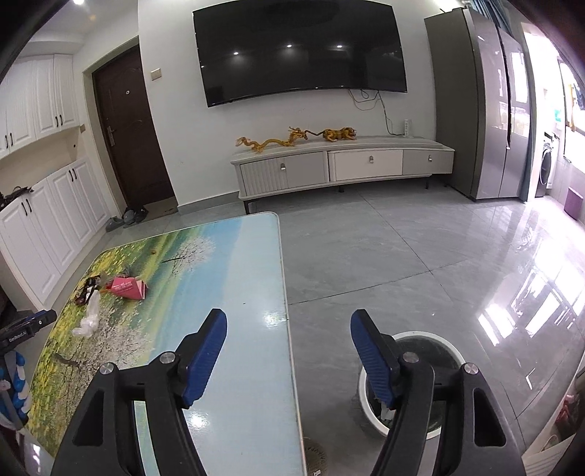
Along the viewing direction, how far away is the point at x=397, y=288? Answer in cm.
86.2
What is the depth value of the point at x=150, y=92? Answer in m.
1.139
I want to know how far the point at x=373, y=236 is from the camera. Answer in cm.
117.3
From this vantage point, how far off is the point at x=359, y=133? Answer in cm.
155.6
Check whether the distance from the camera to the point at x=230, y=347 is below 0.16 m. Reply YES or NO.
NO
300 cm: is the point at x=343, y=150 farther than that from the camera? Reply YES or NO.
NO
